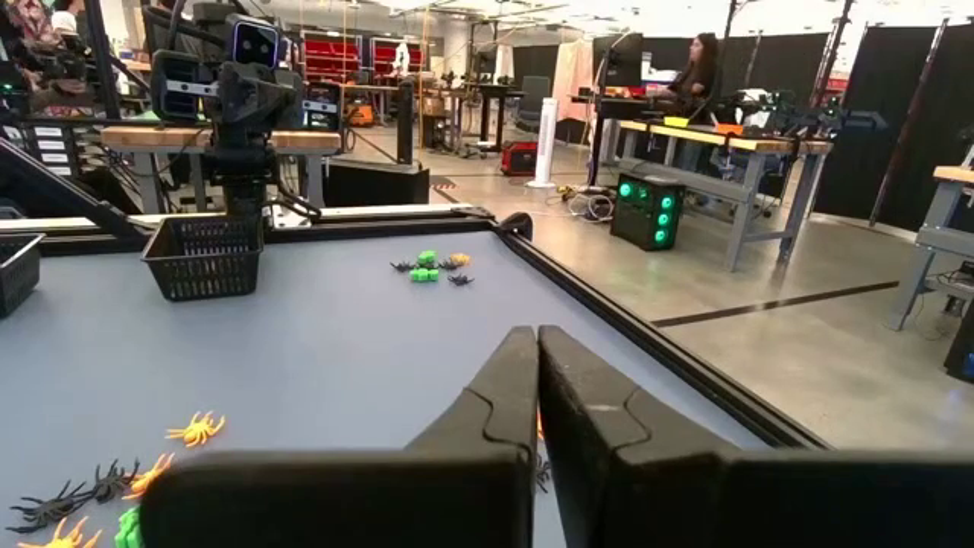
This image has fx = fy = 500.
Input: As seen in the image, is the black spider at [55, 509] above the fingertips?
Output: No.
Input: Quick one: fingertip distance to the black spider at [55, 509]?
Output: 12 inches.
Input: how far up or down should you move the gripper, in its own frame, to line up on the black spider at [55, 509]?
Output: Down: 6 inches.
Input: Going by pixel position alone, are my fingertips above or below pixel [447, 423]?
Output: Above.
